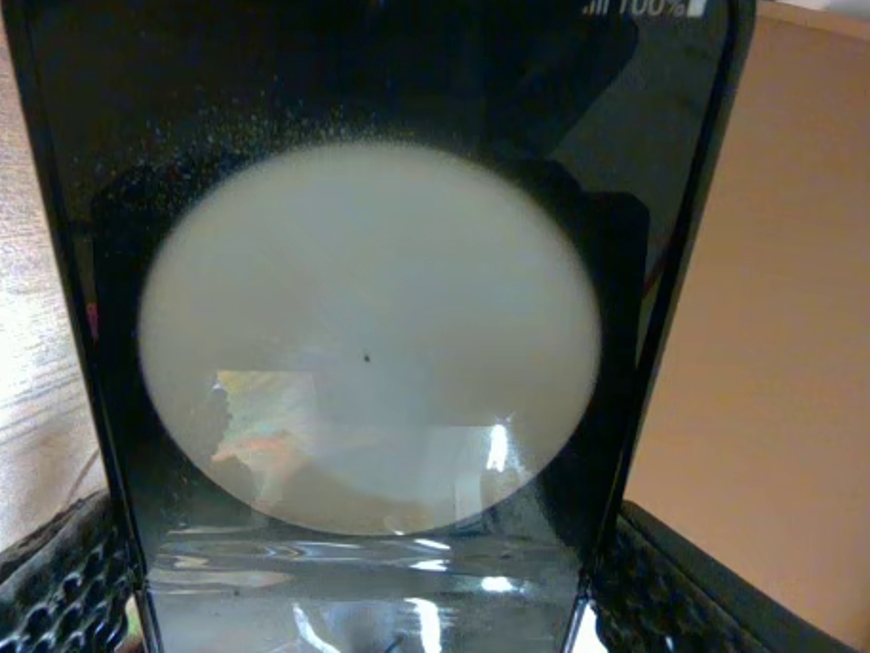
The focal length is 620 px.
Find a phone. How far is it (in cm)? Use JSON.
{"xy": [375, 158], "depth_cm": 6.6}
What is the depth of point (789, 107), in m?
0.727
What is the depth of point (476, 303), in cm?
7.3
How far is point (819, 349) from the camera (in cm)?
76.4
